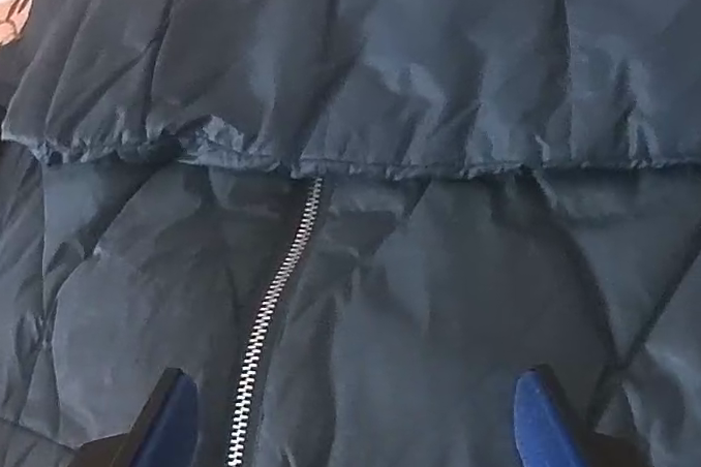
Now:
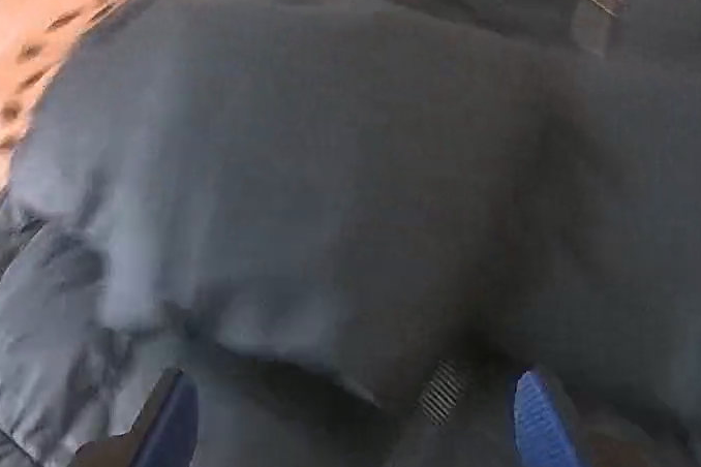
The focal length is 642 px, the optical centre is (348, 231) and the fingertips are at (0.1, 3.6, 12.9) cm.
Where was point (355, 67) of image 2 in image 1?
[149, 0]
